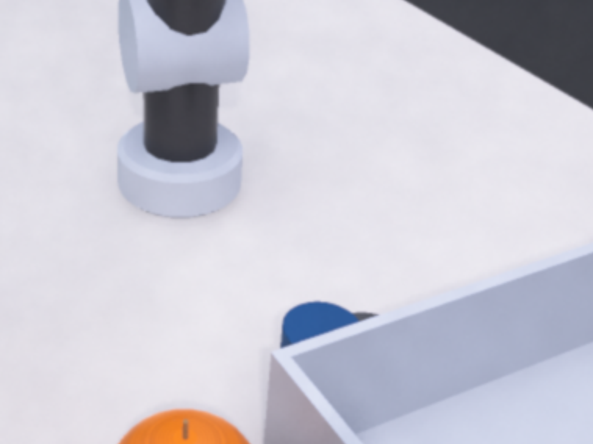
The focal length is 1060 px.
Which of the point at (86, 426) or the point at (434, 283) is the shorter distance from the camera?

The point at (86, 426).

The point at (215, 164) — depth? Round it.

70cm.

how far between the point at (399, 429) and the point at (434, 283)
Round it.

13cm.

Does the point at (17, 97) or the point at (332, 246) sit farther from the camera?

The point at (17, 97).

What depth does the camera see the point at (399, 429) at? Round it.

57cm.

Say the depth of the point at (315, 377). Round it.

52cm.

